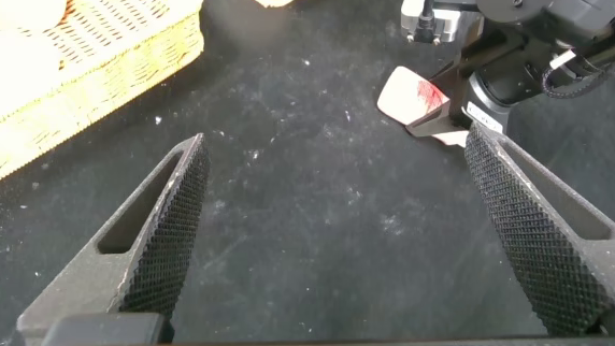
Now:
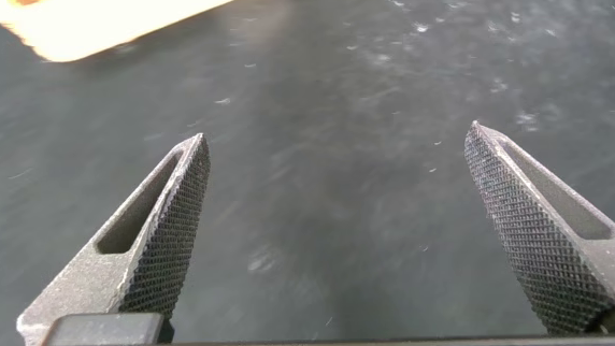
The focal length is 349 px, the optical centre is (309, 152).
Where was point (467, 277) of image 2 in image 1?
out of view
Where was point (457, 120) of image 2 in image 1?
[323, 248]
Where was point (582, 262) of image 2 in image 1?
on the gripper
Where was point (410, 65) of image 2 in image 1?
[254, 198]
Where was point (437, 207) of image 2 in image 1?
out of view
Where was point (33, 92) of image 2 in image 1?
out of view
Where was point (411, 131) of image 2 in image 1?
[276, 281]
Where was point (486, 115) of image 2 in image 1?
[351, 230]
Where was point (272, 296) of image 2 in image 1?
out of view
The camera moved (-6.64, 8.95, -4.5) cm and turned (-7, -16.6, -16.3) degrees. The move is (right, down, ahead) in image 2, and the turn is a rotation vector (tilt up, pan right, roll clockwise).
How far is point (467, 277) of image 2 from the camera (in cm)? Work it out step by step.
In image 1: out of view, so can't triangulate
Depth by eye ≈ 30.4 cm
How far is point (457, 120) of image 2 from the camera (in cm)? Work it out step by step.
In image 1: (323, 248)
Lens distortion: small
With the camera's turn undone = (323, 248) rotated by (7, 16.6, 16.3) degrees = (403, 221)
Shift in y = 221 − 120 = 101 px
Pixels from centre = 221 − 152 = 69 px
Depth = (focal length × move down − pixels from centre × move ahead) / shift = (349 × 8.95 − 69 × (-4.5)) / 101 = (3123.55 − (-310.5)) / 101 = 3434.05 / 101 = 34.0 cm
